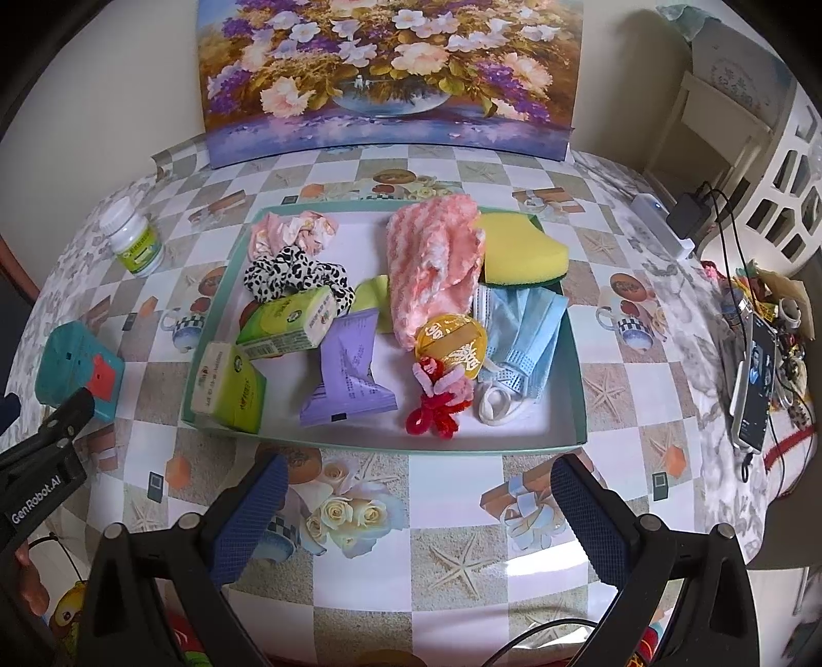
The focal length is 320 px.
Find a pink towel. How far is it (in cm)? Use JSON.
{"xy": [435, 244], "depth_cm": 20.9}
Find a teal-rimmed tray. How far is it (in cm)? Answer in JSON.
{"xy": [555, 425], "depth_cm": 21.9}
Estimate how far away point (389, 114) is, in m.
0.354
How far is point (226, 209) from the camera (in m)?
0.327
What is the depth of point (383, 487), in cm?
20.1
